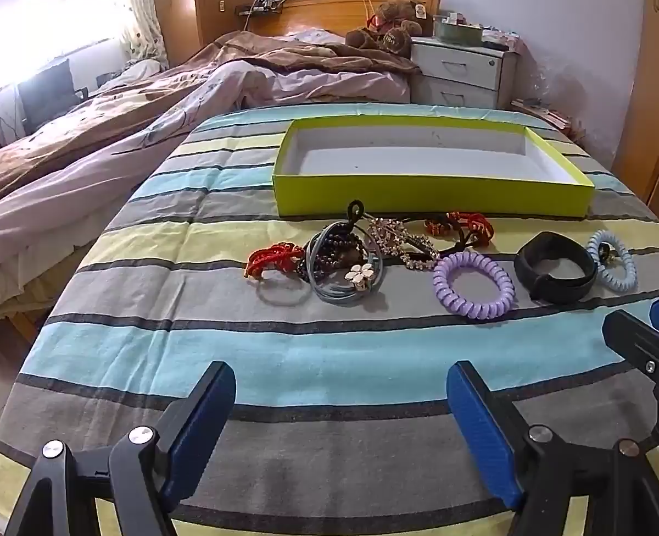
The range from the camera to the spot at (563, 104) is 123 centimetres.
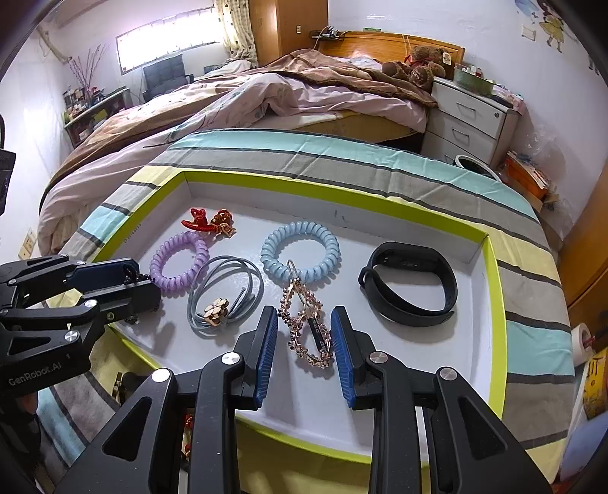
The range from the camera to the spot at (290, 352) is 12 centimetres.
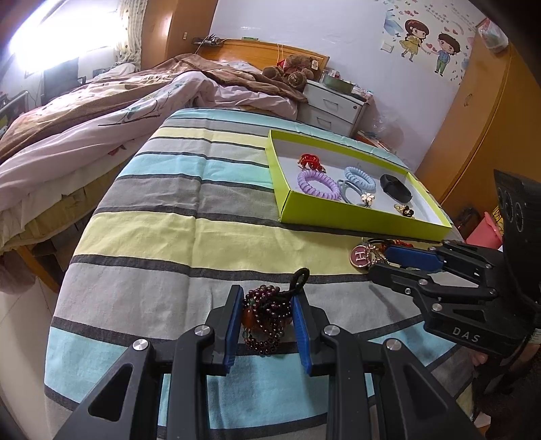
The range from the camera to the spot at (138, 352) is 6 centimetres.
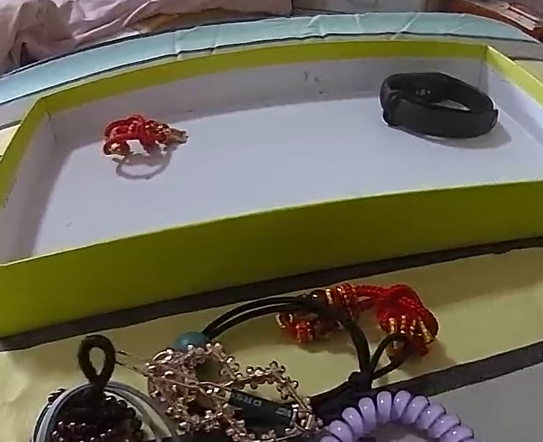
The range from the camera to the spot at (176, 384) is 12 centimetres.
